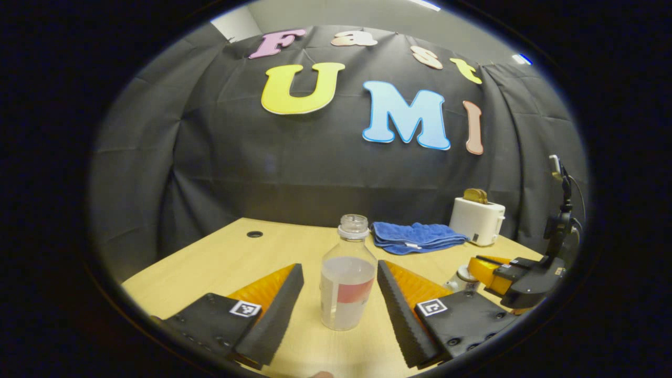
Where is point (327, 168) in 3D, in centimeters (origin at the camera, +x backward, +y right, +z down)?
(-61.9, -3.4, -10.1)

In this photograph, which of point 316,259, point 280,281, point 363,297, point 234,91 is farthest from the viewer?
point 234,91

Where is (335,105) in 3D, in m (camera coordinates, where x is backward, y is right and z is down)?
(-0.583, -0.003, -0.387)

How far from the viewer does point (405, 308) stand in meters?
0.070

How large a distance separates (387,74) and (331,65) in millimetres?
255

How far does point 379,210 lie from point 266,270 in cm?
47.3

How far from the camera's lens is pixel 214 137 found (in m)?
0.588

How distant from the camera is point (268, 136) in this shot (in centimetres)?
60.0

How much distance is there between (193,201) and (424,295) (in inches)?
35.60

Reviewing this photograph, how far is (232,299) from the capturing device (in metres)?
0.070

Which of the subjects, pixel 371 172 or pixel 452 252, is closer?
pixel 452 252

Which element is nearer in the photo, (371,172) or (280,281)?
(280,281)

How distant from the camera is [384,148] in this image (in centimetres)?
60.6

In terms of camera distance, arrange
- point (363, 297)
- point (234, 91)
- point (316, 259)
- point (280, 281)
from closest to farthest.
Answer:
point (280, 281) → point (363, 297) → point (316, 259) → point (234, 91)

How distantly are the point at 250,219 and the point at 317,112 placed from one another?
1.934ft

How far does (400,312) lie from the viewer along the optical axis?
70 mm

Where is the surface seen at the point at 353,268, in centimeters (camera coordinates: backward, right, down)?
(-15.0, 1.6, 8.5)

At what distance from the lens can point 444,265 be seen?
36.9 cm

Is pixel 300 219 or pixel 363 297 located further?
pixel 300 219

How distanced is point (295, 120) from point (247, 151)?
0.810 feet

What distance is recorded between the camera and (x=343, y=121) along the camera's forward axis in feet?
1.943

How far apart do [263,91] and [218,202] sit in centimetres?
60.7

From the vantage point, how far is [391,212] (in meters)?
0.644
